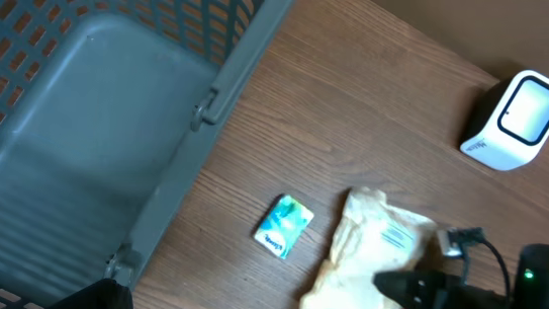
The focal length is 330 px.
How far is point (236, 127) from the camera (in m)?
0.48
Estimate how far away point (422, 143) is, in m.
0.52
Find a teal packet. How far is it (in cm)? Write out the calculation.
Position in the image: (288, 218)
Edges: (268, 248), (298, 203)
Apparent size = √((298 − 268)² + (248 − 203)²) = 54 px
Physical size ≈ 7.2 cm
Distance = focal length × physical size / apparent size = 330 × 7.2 / 54 = 44.0 cm
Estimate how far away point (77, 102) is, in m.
0.42
